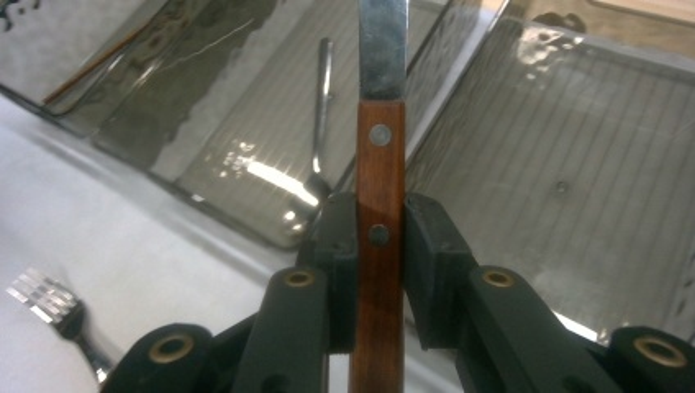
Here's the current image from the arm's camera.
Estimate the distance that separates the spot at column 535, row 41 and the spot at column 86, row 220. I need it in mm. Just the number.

381

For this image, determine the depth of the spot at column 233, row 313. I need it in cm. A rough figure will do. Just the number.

23

